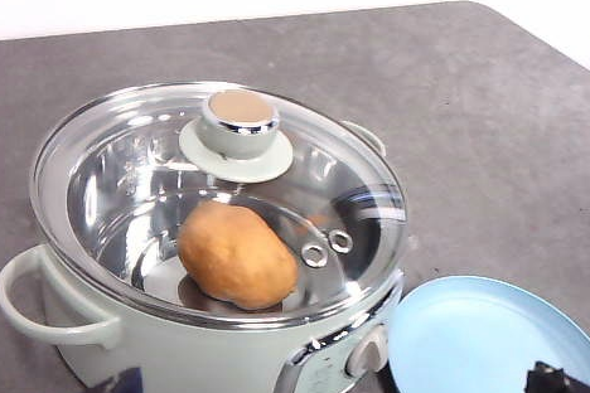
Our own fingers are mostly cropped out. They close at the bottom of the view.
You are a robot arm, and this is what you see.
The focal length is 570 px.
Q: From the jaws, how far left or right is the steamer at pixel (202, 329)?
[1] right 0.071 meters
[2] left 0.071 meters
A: [2] left 0.071 meters
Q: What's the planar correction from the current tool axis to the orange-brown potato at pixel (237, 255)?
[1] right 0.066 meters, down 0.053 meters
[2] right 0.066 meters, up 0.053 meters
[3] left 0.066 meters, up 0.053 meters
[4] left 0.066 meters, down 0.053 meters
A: [4] left 0.066 meters, down 0.053 meters
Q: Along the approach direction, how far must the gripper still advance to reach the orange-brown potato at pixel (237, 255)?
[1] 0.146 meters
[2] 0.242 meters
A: [2] 0.242 meters
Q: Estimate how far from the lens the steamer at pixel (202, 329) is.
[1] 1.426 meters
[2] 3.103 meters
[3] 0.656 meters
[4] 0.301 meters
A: [4] 0.301 meters
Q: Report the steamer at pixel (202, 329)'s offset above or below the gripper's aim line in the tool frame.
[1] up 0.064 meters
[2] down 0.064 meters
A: [2] down 0.064 meters
